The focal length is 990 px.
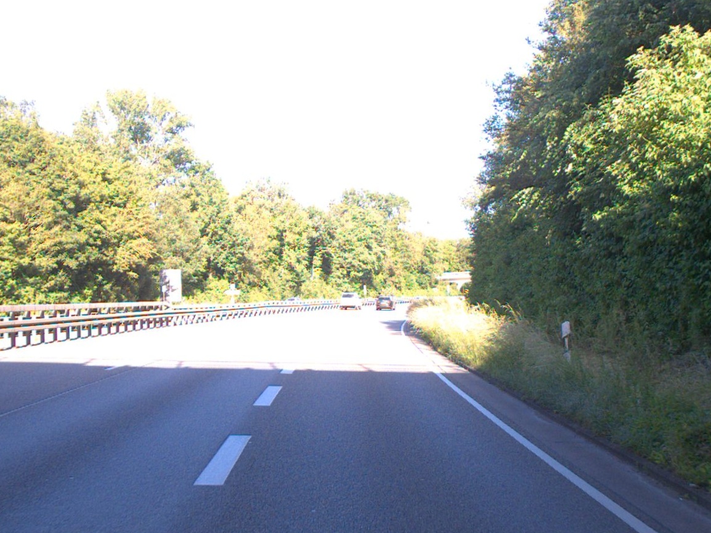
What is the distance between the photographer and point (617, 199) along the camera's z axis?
72.5 feet

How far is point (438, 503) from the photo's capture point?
7489 mm

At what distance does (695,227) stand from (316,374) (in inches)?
299

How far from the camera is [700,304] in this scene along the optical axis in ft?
59.7

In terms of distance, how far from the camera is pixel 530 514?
723 centimetres

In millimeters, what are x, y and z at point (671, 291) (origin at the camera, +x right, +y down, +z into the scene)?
(6188, 468, 19503)

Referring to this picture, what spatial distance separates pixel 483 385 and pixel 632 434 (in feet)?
25.9

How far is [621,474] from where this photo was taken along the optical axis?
8.91 metres

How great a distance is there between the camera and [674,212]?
17609 millimetres

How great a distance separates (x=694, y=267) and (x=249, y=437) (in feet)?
34.5

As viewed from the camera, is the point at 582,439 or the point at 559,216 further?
the point at 559,216

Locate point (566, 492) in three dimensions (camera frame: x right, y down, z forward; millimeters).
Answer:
(1710, 1750, 8008)

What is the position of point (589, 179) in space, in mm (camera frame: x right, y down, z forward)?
(5668, -1996, 24178)

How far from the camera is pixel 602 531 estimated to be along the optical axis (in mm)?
6672

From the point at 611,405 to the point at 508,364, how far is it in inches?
249

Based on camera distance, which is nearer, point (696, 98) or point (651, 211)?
point (696, 98)

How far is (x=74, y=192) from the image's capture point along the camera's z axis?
7932cm

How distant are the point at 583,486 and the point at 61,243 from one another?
245 feet

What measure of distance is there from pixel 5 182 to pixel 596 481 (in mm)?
68119

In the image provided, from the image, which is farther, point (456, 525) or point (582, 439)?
point (582, 439)

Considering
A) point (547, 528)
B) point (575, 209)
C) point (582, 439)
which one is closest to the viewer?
point (547, 528)

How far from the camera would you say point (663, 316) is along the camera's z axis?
20.0 metres

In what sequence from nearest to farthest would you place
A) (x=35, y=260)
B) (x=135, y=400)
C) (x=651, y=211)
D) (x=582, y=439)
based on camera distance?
1. (x=582, y=439)
2. (x=135, y=400)
3. (x=651, y=211)
4. (x=35, y=260)
